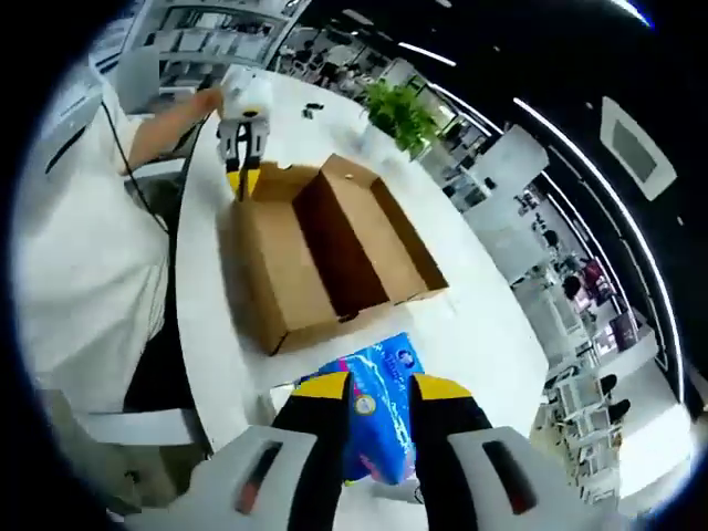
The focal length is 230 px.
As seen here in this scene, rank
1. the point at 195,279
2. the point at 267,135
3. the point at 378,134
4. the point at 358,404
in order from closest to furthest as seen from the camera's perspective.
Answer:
the point at 358,404 < the point at 195,279 < the point at 267,135 < the point at 378,134

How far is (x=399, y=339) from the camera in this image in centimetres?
23.3

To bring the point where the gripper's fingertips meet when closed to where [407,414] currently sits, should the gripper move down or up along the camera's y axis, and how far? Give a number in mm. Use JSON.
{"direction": "down", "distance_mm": 77}

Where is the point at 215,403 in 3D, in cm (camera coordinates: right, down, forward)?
(-17.8, 15.0, 18.3)

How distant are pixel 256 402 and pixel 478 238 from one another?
1213mm

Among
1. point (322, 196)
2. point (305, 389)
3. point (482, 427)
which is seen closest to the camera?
point (482, 427)

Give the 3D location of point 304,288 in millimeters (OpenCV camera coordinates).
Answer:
(-107, 29, 353)

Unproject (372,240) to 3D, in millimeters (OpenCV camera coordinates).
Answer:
(-2, -49, 394)

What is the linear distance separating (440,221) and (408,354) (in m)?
0.779

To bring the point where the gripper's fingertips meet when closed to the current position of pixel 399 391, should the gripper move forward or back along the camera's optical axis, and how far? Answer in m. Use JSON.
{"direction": "forward", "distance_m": 0.066}

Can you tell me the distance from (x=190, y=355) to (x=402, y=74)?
7.059 meters

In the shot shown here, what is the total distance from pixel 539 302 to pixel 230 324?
1.327 meters

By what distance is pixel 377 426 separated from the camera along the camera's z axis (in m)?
0.164

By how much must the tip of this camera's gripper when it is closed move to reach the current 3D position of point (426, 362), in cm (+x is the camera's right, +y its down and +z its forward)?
(9.0, 12.2, 28.5)

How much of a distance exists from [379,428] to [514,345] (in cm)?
74.0

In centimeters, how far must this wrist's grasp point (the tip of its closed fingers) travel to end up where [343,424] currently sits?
6.5

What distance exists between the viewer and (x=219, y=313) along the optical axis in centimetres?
25.0

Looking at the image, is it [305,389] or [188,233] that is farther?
[188,233]

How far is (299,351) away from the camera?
29.0 cm

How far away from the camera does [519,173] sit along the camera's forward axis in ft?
14.977

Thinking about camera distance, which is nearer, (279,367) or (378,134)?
(279,367)

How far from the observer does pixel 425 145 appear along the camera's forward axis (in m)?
0.815

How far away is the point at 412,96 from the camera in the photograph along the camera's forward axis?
0.661 metres

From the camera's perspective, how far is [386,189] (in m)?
0.508

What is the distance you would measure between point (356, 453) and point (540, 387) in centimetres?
87.7

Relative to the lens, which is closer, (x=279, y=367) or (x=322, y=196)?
(x=279, y=367)

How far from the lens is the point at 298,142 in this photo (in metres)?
0.632
